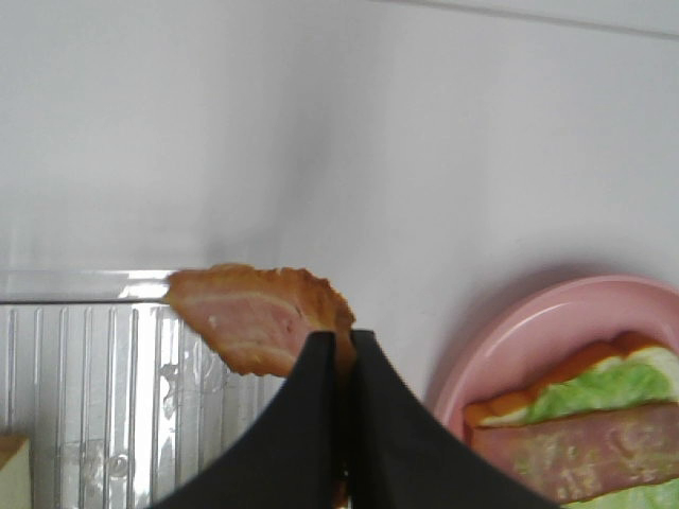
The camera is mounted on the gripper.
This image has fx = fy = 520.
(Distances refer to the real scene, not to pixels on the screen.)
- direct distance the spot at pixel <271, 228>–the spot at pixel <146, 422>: 11.4 cm
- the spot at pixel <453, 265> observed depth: 29.4 cm
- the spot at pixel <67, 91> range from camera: 25.3 cm
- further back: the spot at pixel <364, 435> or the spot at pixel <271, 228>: the spot at pixel <271, 228>
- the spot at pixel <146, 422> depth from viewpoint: 26.2 cm
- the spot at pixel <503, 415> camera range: 27.5 cm
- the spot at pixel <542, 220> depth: 30.4 cm
